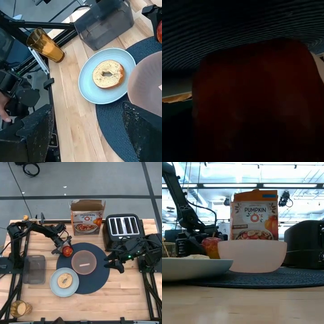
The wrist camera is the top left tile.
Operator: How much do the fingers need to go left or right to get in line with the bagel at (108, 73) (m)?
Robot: Roughly 0.092 m right.
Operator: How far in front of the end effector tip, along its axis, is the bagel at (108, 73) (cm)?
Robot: Around 35.0 cm forward.
